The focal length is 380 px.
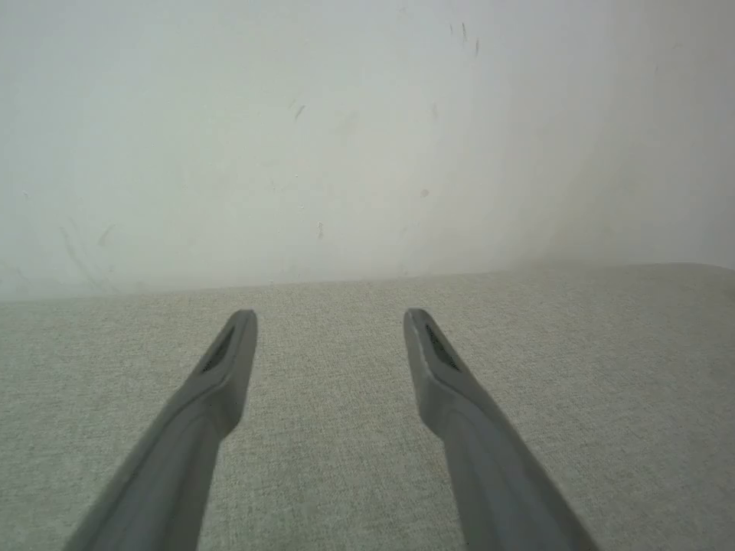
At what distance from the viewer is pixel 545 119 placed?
45.0cm

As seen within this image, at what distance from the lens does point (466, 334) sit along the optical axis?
0.259 metres

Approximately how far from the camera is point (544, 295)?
1.063 ft

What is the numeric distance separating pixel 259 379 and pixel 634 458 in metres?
0.187

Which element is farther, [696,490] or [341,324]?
[341,324]

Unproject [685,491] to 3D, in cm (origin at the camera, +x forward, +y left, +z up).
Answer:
(16.7, -14.0, -9.5)

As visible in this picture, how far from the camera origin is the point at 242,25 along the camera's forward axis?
0.312 m

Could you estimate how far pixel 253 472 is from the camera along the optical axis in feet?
0.502

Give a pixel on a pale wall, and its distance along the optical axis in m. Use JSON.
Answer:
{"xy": [240, 138], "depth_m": 0.362}

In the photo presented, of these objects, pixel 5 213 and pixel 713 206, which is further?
pixel 713 206

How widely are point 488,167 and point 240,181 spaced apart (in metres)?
0.293

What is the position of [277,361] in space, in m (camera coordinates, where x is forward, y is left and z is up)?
(0.216, 0.052, -0.050)

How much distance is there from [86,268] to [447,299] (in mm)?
378

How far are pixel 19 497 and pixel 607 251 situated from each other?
28.20 inches

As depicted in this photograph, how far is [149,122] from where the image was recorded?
1.085 feet

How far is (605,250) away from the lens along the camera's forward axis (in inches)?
24.10

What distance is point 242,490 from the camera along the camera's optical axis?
0.146 meters

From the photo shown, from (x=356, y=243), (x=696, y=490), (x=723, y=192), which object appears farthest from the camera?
(x=723, y=192)
